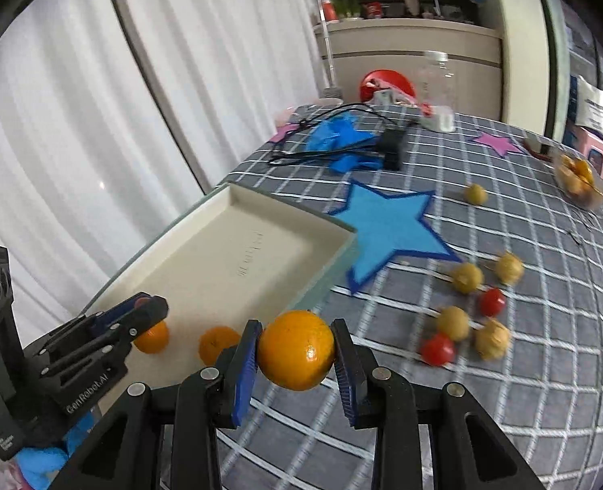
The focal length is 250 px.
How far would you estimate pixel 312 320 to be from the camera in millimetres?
100

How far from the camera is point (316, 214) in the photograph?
9.52 inches

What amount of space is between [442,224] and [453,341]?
0.437ft

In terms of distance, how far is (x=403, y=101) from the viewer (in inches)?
39.32

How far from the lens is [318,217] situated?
240 mm

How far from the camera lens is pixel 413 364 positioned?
0.496ft

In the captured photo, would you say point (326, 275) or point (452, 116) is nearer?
point (326, 275)

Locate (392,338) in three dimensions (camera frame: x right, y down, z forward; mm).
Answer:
(69, 69, 170)

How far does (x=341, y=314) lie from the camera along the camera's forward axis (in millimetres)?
195

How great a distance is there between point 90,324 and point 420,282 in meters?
0.274

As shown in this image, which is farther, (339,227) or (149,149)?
(149,149)

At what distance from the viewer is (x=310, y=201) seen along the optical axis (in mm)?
309

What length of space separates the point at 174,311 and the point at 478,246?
1.053 ft

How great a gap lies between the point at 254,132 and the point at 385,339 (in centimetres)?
89.5

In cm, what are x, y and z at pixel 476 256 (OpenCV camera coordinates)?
(16.9, 0.8, 19.8)

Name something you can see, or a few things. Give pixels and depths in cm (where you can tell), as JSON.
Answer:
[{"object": "orange", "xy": [296, 350], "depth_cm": 8.9}, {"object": "cream tray", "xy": [336, 249]}]

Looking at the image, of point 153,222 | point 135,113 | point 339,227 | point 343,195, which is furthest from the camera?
point 153,222

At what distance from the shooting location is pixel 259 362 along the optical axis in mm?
95
